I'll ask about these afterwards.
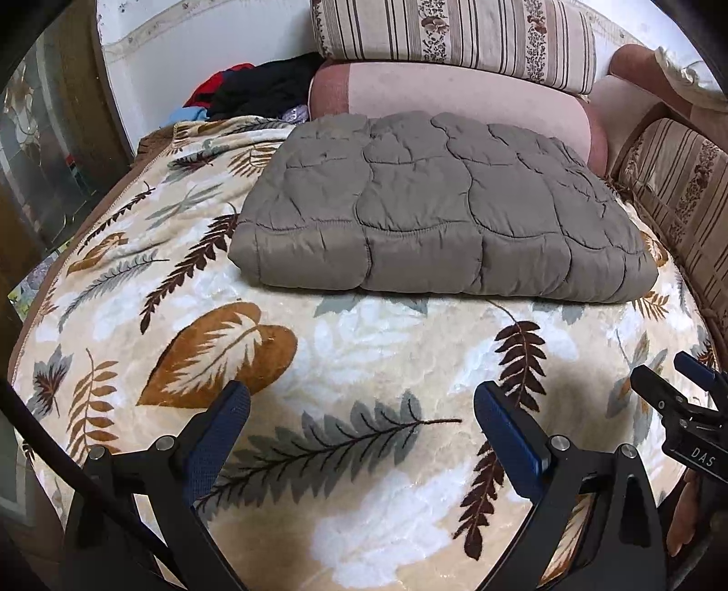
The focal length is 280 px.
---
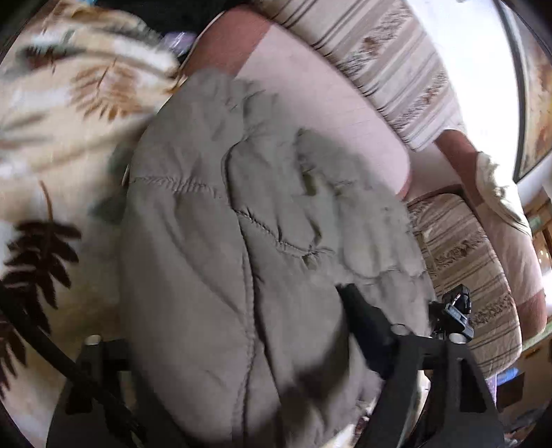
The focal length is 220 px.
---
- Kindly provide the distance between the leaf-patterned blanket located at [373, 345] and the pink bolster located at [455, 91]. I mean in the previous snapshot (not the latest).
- 588 millimeters
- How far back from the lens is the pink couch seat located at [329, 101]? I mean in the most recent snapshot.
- 401 millimeters
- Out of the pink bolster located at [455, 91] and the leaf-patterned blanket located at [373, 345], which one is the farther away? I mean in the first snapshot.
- The pink bolster
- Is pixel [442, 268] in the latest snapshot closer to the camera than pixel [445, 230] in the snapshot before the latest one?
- No
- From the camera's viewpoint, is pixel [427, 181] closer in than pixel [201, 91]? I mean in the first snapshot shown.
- Yes
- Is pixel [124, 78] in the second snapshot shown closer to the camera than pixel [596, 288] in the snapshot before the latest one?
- Yes
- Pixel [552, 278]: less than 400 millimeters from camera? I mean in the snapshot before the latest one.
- Yes
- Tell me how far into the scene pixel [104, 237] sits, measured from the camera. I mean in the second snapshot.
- 119 millimeters
